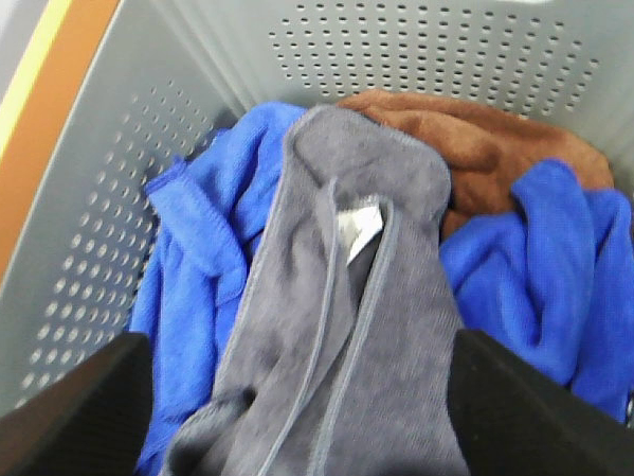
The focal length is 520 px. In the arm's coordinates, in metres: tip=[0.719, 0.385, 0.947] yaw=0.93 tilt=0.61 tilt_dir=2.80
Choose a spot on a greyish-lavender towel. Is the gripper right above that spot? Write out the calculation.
Greyish-lavender towel: pixel (344, 350)
Going straight down, the gripper lands at: (342, 359)
Offset right in the image ~ 0.000 m
Offset up in the image ~ 0.004 m
Image right, in the arm's axes = (cos(yaw), sin(yaw)) = (cos(0.93), sin(0.93)) = (0.598, 0.802)
Image up, in the arm's axes = (-sin(yaw), cos(yaw)) = (-0.802, 0.598)
Move = offset right * image right + offset up * image up = 0.000 * (0.598, 0.802) + 0.004 * (-0.802, 0.598) = (-0.003, 0.002) m
Goal = tip + move = (0.719, 0.385) + (-0.003, 0.002) = (0.716, 0.387) m
Distance to move = sqrt((-0.003)**2 + 0.002**2) = 0.004 m
Lined up (within 0.02 m)? 0.004 < 0.02, so yes
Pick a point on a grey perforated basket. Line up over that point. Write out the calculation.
Grey perforated basket: pixel (122, 200)
Going straight down, the gripper lands at: (342, 359)
Offset right in the image ~ -0.110 m
Offset up in the image ~ 0.074 m
Image right, in the arm's axes = (cos(yaw), sin(yaw)) = (cos(0.93), sin(0.93)) = (0.598, 0.802)
Image up, in the arm's axes = (-sin(yaw), cos(yaw)) = (-0.802, 0.598)
Move = offset right * image right + offset up * image up = -0.110 * (0.598, 0.802) + 0.074 * (-0.802, 0.598) = (-0.125, -0.044) m
Goal = tip + move = (0.719, 0.385) + (-0.125, -0.044) = (0.594, 0.341) m
Distance to move = sqrt((-0.125)**2 + (-0.044)**2) = 0.133 m
Lined up to begin with (within 0.02 m)? 0.133 >= 0.02, so no
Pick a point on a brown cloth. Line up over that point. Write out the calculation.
Brown cloth: pixel (471, 148)
Going straight down, the gripper lands at: (342, 359)
Offset right in the image ~ 0.067 m
Offset up in the image ~ 0.117 m
Image right, in the arm's axes = (cos(yaw), sin(yaw)) = (cos(0.93), sin(0.93)) = (0.598, 0.802)
Image up, in the arm's axes = (-sin(yaw), cos(yaw)) = (-0.802, 0.598)
Move = offset right * image right + offset up * image up = 0.067 * (0.598, 0.802) + 0.117 * (-0.802, 0.598) = (-0.054, 0.124) m
Goal = tip + move = (0.719, 0.385) + (-0.054, 0.124) = (0.665, 0.509) m
Distance to move = sqrt((-0.054)**2 + 0.124**2) = 0.135 m
Lined up to begin with (within 0.02 m)? 0.135 >= 0.02, so no
